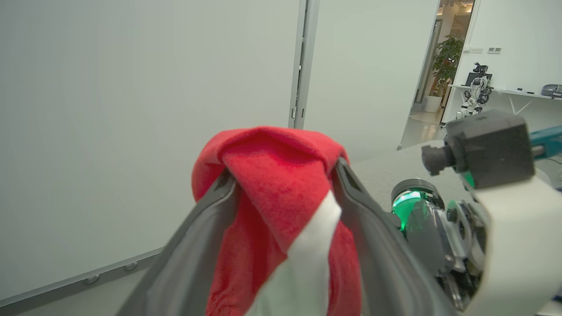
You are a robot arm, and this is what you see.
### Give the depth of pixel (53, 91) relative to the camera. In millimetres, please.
406

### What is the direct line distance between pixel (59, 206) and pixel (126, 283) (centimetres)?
25.6

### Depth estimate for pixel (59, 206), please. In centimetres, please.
49.2

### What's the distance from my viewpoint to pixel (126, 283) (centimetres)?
55.1

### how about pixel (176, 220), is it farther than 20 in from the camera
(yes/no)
Yes

